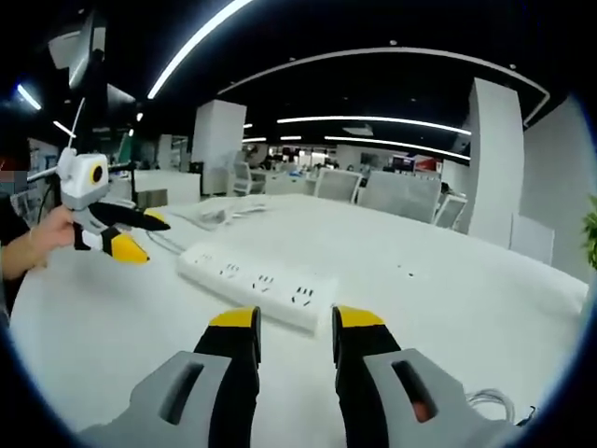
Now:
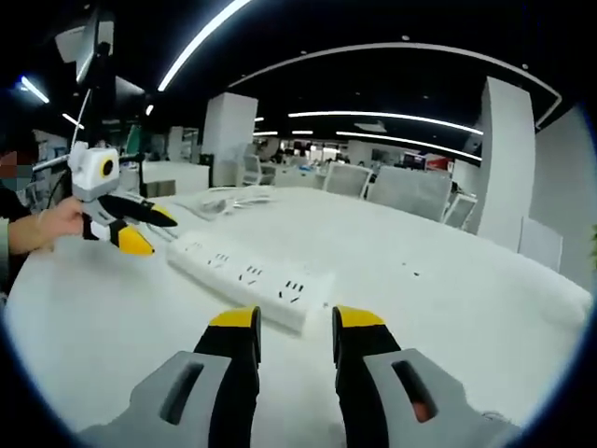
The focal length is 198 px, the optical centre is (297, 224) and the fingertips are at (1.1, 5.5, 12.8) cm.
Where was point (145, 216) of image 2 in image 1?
[137, 221]
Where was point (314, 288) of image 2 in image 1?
[322, 292]
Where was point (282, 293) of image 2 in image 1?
[294, 298]
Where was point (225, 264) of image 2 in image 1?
[237, 274]
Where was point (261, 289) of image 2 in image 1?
[274, 296]
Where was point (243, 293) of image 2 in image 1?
[257, 300]
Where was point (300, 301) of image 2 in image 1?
[311, 304]
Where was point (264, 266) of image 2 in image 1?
[274, 274]
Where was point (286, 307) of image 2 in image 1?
[299, 310]
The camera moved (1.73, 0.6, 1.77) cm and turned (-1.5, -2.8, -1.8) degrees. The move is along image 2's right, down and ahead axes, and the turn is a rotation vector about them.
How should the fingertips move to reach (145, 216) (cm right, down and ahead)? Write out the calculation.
Match in image 1: (137, 221)
Lens distortion: too large to triangulate
Depth by eye ≈ 22.6 cm
Right of the camera ≈ -22.2 cm
Down from the camera ≈ -1.2 cm
Offset = (right, down, depth) − fingertips = (-22.2, -1.2, 22.6) − (1.1, 5.5, 12.8) = (-23.3, -6.7, 9.8) cm
Is that point where the fingertips would close? no
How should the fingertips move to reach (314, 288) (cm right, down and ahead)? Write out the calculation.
Match in image 1: (322, 292)
Lens distortion: small
With the camera's turn undone = (322, 292) rotated by (1.5, 2.8, 1.8) degrees = (330, 288)
Shift in x = 330 − 314 = 16 px
Pixels from centre = 330 − 297 = 33 px
Depth = (focal length × move right − pixels from centre × move ahead) ÷ shift = (198 × 1.73 − 33 × 1.77) ÷ 16 = (342.54 − 58.41) ÷ 16 = 284.13 ÷ 16 = 17.8 cm
Right of the camera ≈ 1.7 cm
Down from the camera ≈ 6.1 cm
Offset = (right, down, depth) − fingertips = (1.7, 6.1, 17.8) − (1.1, 5.5, 12.8) = (0.6, 0.6, 5.0) cm
Is that point where the fingertips would close? no
